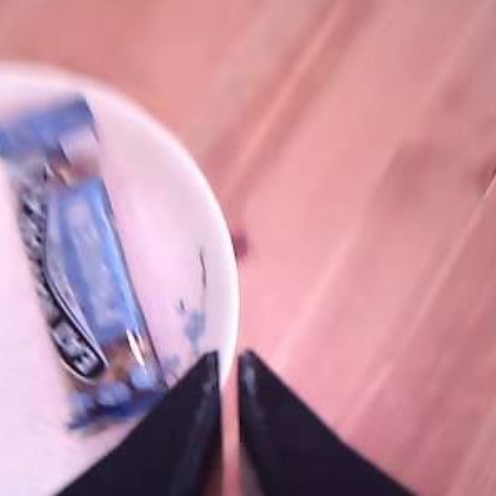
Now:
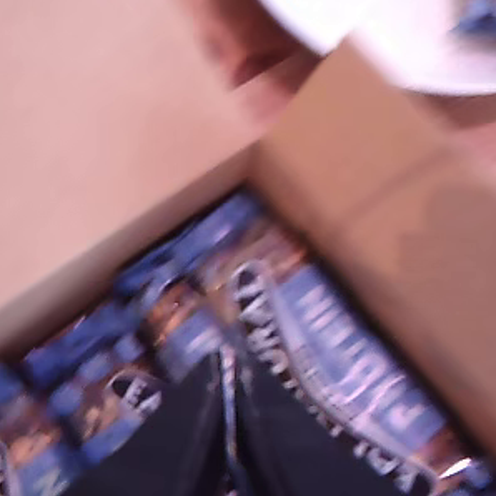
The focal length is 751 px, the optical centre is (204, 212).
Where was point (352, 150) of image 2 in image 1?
out of view
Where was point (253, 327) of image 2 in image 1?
out of view
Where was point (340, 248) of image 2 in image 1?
out of view
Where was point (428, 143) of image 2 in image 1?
out of view
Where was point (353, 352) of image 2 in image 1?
out of view
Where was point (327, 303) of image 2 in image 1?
out of view
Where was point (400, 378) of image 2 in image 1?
out of view
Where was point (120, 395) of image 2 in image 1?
out of view
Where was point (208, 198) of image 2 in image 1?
out of view
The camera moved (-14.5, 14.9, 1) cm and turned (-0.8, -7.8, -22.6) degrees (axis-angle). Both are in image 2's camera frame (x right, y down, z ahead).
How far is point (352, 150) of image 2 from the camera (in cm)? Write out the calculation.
Match in image 1: out of view, so can't triangulate
Estimated depth ~ 21.6 cm
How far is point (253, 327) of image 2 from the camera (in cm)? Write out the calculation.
Match in image 1: out of view, so can't triangulate
Estimated depth ~ 25.0 cm
